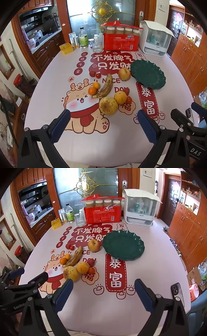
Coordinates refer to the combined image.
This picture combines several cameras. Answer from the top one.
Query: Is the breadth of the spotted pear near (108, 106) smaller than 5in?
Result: yes
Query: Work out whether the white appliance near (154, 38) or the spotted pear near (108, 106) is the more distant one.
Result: The more distant is the white appliance.
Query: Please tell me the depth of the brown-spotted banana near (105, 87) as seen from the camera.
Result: Depth: 13.6in.
